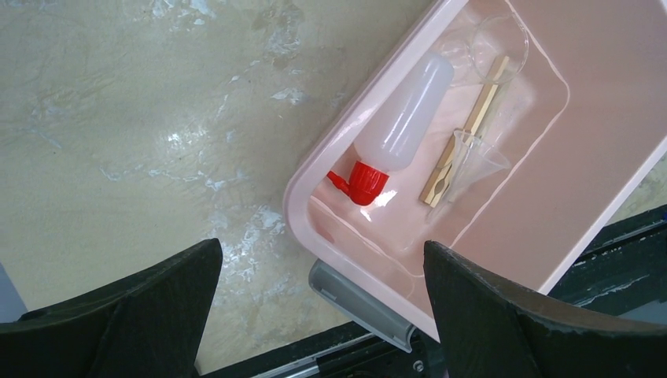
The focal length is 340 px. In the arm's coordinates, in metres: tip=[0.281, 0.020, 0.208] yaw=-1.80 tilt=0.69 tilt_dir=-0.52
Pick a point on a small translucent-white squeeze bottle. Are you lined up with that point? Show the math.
Small translucent-white squeeze bottle: pixel (388, 141)
Going straight down, the gripper lands at: (304, 215)
Gap right in the picture ≈ 0.089 m
Gap up in the picture ≈ 0.038 m
Picture right, in the arm's axes = (cos(yaw), sin(yaw)) = (cos(-1.80), sin(-1.80)) = (-0.227, -0.974)
Picture up, in the arm's axes = (-sin(yaw), cos(yaw)) = (0.974, -0.227)
Move = gap right × picture right + gap up × picture up = 0.089 × (-0.227, -0.974) + 0.038 × (0.974, -0.227) = (0.017, -0.095) m
Goal = tip + move = (0.281, 0.020) + (0.017, -0.095) = (0.298, -0.075) m
Length of the move = √(0.017² + (-0.095)²) = 0.097 m
Lined up (within 0.02 m)? 0.097 ≥ 0.02, so no
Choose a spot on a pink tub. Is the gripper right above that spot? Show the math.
Pink tub: pixel (580, 130)
Going straight down, the gripper lands at: (304, 215)
Gap right in the picture ≈ 0.279 m
Gap up in the picture ≈ 0.051 m
Picture right, in the arm's axes = (cos(yaw), sin(yaw)) = (cos(-1.80), sin(-1.80)) = (-0.227, -0.974)
Picture up, in the arm's axes = (-sin(yaw), cos(yaw)) = (0.974, -0.227)
Move = gap right × picture right + gap up × picture up = 0.279 × (-0.227, -0.974) + 0.051 × (0.974, -0.227) = (-0.014, -0.283) m
Goal = tip + move = (0.281, 0.020) + (-0.014, -0.283) = (0.267, -0.263) m
Length of the move = √((-0.014)² + (-0.283)²) = 0.283 m
Lined up (within 0.02 m)? 0.283 ≥ 0.02, so no
